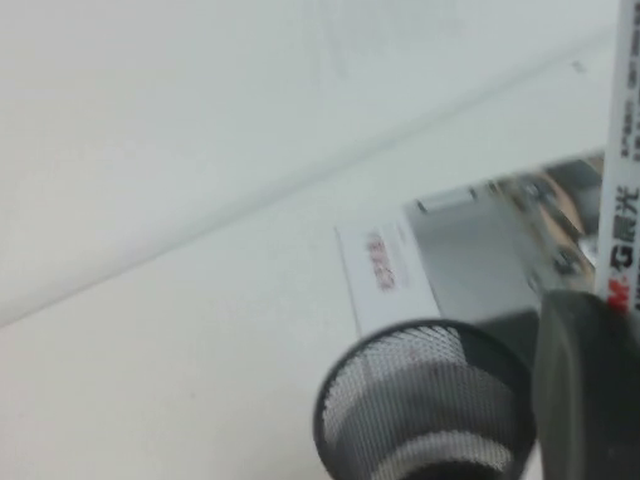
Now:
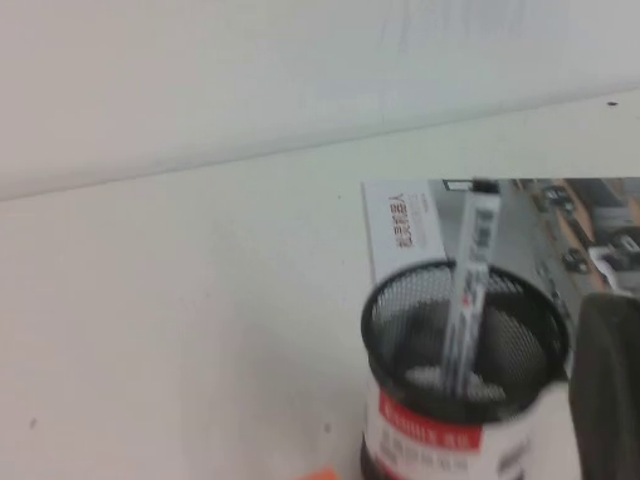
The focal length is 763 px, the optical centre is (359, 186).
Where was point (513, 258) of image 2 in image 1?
[501, 273]
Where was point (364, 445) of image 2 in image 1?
out of view
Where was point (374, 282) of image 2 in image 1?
[360, 337]
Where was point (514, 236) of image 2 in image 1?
[499, 247]
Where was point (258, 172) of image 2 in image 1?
[229, 241]
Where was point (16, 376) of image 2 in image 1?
out of view
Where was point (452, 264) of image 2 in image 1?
[406, 328]
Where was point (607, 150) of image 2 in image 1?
[583, 123]
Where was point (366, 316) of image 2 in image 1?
[317, 418]
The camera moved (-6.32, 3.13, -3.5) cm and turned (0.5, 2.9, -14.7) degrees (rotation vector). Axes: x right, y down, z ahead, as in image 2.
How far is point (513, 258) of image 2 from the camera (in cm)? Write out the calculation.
Same point in image 1: (501, 273)
Lens distortion: small
Without the rotation = (501, 273) rotated by (-0.5, -2.9, 14.7) degrees = (435, 307)
Shift in x = 435 - 513 = -78 px
Pixels from centre = 435 - 359 = 76 px
Depth = (focal length · move right - pixels from centre · move ahead) / shift = (763 · (-6.32) - 76 · (-3.5)) / (-78) = (-4822.16 - (-266)) / (-78) = -4556.16 / (-78) = 58.4 cm
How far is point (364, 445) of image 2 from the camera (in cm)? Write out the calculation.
Same point in image 1: out of view, so can't triangulate
Estimated depth ≈ 39.7 cm
